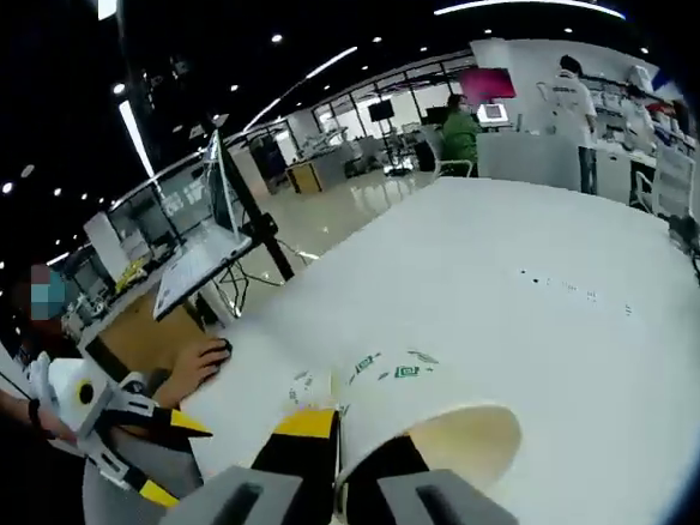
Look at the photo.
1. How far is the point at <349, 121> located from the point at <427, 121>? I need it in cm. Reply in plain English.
The 3D distance between the point at <349, 121> and the point at <427, 121> comes to 225.7 cm.
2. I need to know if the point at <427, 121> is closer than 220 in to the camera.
yes
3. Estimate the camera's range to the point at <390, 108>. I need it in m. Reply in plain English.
Seen from the camera, the point at <390, 108> lies at a depth of 3.245 m.
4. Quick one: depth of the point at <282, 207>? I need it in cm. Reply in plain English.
The camera sees the point at <282, 207> at a depth of 459.4 cm.
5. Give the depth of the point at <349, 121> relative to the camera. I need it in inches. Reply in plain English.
The camera is separated from the point at <349, 121> by 195.6 in.
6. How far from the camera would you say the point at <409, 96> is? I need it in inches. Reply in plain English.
The point at <409, 96> lies at roughly 155.3 in from the camera.
